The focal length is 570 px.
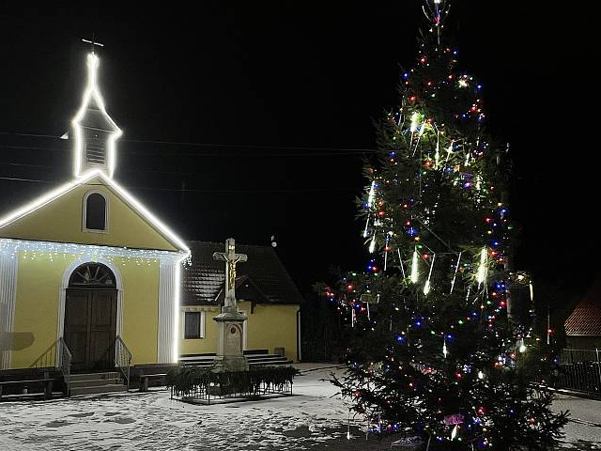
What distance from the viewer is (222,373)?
14.5 metres

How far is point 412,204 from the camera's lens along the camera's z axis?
768 cm

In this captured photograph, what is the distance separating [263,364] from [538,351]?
19.7 meters

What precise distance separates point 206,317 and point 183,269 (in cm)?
263

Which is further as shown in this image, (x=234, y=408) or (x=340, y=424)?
(x=234, y=408)

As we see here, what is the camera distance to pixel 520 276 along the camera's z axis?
7428mm

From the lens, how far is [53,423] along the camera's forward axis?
11.3 m

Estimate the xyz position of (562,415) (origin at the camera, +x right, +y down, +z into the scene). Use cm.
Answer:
(313, 228, 680)

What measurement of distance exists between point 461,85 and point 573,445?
18.6 ft

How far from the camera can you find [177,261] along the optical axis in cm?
2029

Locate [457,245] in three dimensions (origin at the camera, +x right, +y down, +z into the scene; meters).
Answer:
(2.07, 0.27, 7.53)

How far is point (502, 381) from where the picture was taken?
668cm

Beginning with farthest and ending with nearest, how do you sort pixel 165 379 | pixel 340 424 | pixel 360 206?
1. pixel 165 379
2. pixel 340 424
3. pixel 360 206

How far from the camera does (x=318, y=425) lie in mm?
10728

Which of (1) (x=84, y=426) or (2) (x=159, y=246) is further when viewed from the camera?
(2) (x=159, y=246)

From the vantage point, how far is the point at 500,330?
6852 millimetres

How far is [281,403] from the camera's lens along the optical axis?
14.0 m

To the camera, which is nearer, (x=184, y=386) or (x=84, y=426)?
(x=84, y=426)

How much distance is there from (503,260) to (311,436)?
14.8ft

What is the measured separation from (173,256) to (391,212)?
13.7m

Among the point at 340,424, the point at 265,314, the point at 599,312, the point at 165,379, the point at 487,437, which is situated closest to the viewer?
the point at 487,437

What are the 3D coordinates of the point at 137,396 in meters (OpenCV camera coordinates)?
(-4.55, 4.79, 15.76)

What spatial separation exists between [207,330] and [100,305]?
820cm
